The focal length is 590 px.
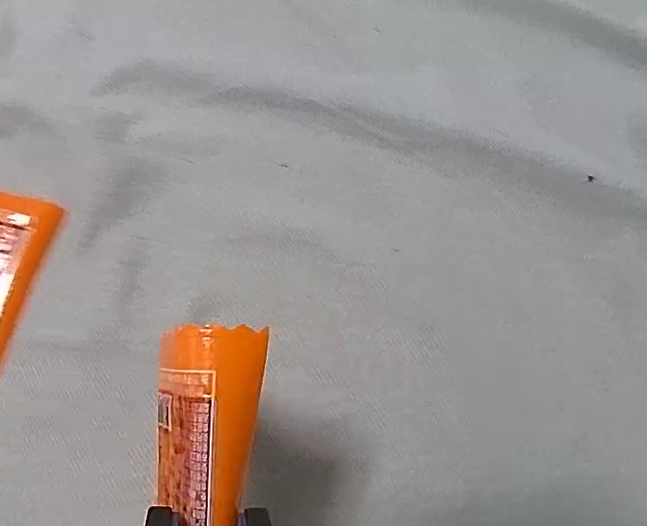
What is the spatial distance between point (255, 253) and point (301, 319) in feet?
0.09

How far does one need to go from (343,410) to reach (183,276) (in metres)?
0.07

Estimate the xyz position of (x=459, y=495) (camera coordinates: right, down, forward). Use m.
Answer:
(0.041, 0.063, 0.157)

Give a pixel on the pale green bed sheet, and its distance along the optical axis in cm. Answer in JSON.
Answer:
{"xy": [300, 14], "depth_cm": 22.1}

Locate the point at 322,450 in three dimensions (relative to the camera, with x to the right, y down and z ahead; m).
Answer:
(0.001, 0.052, 0.162)

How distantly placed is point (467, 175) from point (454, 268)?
0.109 ft

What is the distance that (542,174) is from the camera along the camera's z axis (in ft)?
0.63

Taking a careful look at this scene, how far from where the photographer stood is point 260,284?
182mm

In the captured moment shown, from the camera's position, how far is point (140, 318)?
0.18m

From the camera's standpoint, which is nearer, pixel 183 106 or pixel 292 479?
pixel 292 479

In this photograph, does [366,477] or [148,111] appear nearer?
[366,477]

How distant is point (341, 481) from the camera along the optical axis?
0.520 ft

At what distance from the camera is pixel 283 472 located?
15.9 centimetres

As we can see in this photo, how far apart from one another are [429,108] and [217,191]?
0.258ft

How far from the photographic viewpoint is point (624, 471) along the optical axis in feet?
0.52

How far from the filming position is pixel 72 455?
0.16 m

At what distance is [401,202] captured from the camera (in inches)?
7.55
